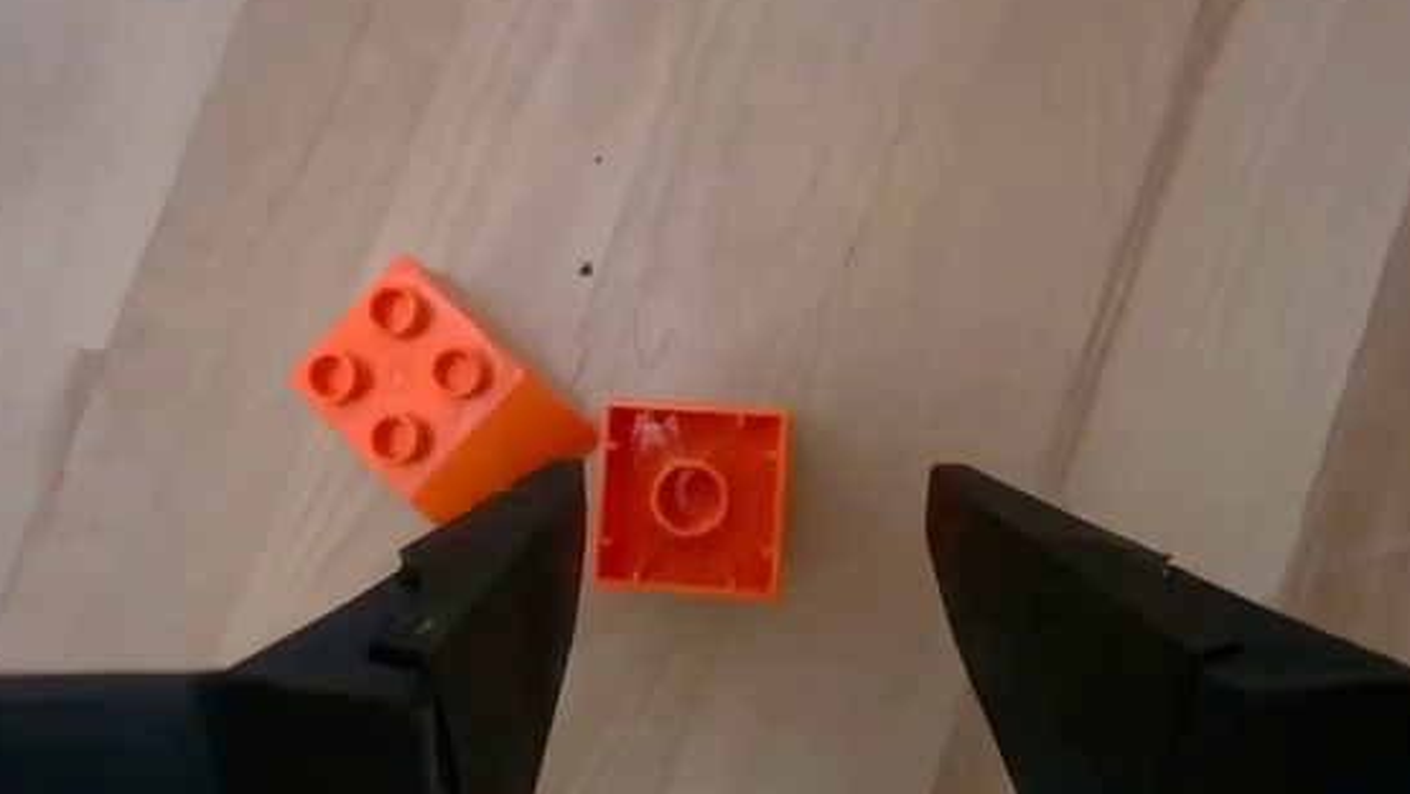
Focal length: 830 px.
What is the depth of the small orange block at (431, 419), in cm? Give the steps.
True size ≈ 3.2 cm
Endpoints: (379, 475), (500, 347)
Size in pixels = sqrt((500 - 379)^2 + (475 - 347)^2) = 176 px
Depth = focal length * true size / size in pixels = 830 * 3.2 / 176 = 15.1 cm
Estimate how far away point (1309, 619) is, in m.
0.154
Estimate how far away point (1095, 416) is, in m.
0.159
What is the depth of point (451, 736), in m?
0.063
